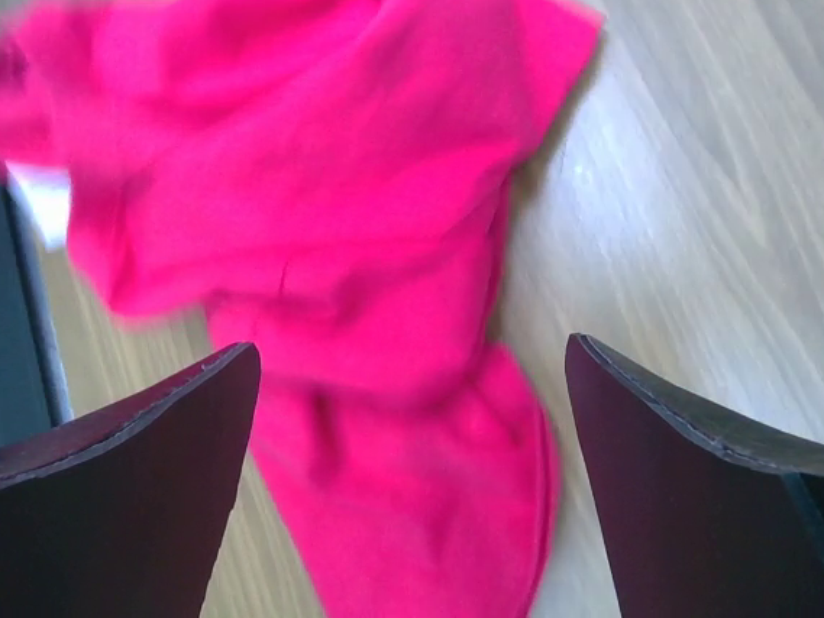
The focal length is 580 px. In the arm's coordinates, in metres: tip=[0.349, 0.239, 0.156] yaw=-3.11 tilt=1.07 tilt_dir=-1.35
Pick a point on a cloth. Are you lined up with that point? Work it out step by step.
Cloth: pixel (290, 132)
Spot straight below the gripper: (506, 356)
Gap right in the image ≈ -0.072 m
Gap up in the image ≈ 0.092 m
Image right, in the arm's axes = (cos(yaw), sin(yaw)) = (cos(-3.11), sin(-3.11)) = (-1.000, -0.032)
Image up, in the arm's axes = (-sin(yaw), cos(yaw)) = (0.032, -1.000)
Move = gap right × image right + gap up × image up = -0.072 × (-1.000, -0.032) + 0.092 × (0.032, -1.000) = (0.075, -0.090) m
Target = tip + move = (0.349, 0.239) + (0.075, -0.090) = (0.424, 0.149) m
Distance to move = √(0.075² + (-0.090)²) = 0.117 m
Lined up (within 0.02 m)? 0.117 ≥ 0.02, so no
